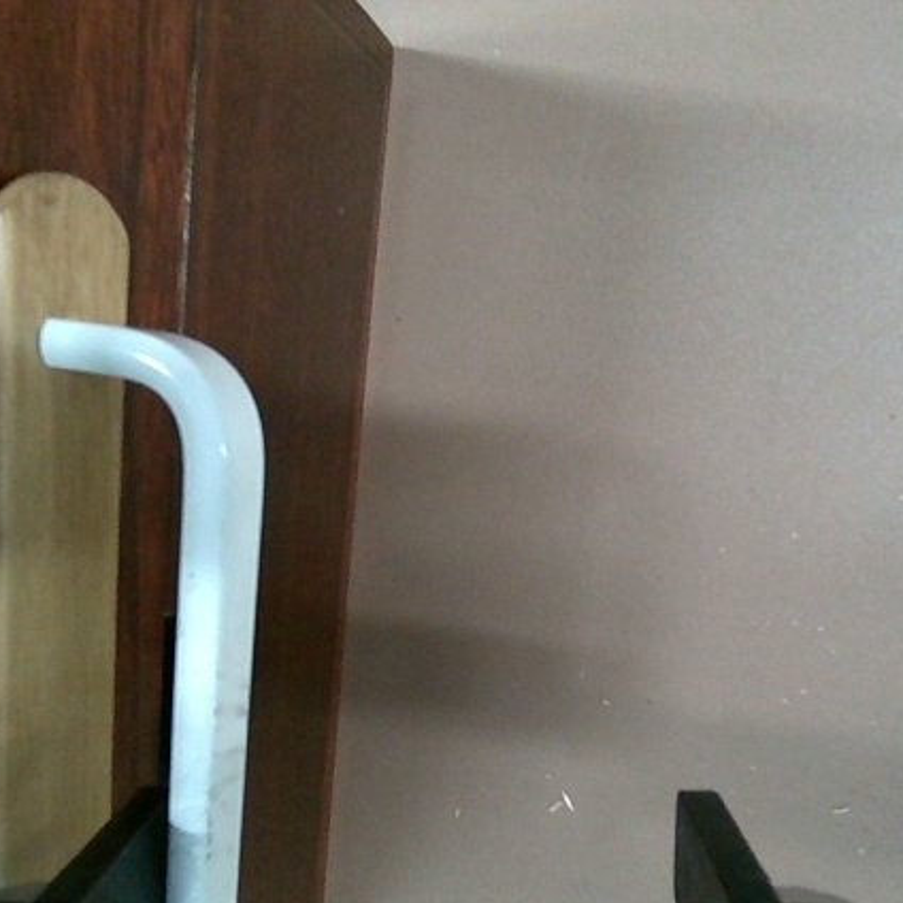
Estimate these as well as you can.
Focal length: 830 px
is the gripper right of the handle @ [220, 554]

Yep.

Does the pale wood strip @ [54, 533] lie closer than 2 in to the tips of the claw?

Nope.

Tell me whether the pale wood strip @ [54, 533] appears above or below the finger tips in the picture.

Above.

